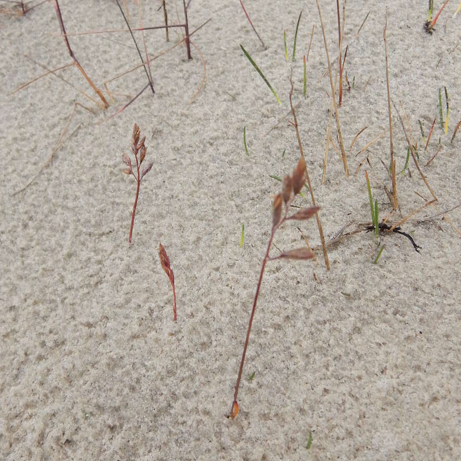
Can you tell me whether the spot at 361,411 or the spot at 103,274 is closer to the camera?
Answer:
The spot at 361,411 sits closer.
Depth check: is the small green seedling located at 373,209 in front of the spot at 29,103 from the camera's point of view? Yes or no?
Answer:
yes
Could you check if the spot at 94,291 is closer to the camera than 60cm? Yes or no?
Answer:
yes
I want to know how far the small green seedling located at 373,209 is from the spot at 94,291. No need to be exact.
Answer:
Just about 10cm.
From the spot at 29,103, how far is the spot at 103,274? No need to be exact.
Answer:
About 9cm, straight-line.
